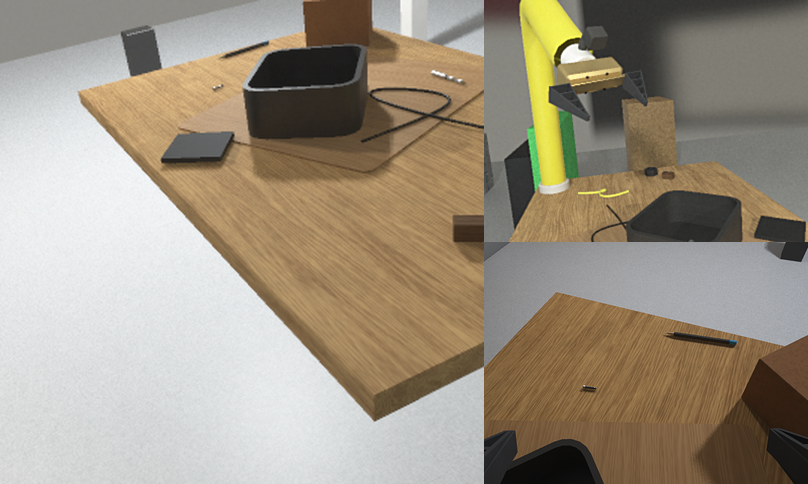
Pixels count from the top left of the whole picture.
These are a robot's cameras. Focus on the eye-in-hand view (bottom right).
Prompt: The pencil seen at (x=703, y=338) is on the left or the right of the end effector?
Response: right

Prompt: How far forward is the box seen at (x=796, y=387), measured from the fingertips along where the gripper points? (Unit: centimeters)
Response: approximately 20.6 centimeters

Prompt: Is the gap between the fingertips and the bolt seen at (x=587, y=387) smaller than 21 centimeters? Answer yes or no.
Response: no

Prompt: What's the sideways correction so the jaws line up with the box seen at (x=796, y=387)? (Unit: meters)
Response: 0.198 meters right

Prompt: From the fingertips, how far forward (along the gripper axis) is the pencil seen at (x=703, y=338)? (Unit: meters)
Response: approximately 0.397 meters

